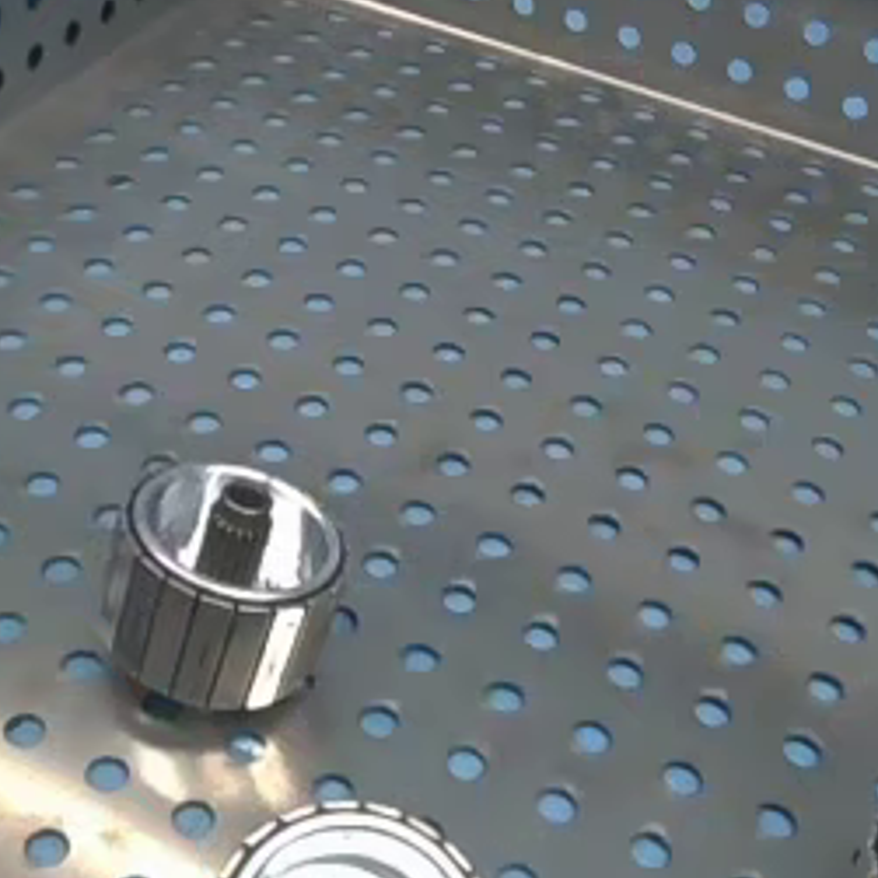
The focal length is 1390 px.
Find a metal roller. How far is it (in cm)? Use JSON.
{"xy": [225, 568], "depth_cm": 22.7}
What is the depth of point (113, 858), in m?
0.216
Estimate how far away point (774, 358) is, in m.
0.321
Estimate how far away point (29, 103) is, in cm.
36.5
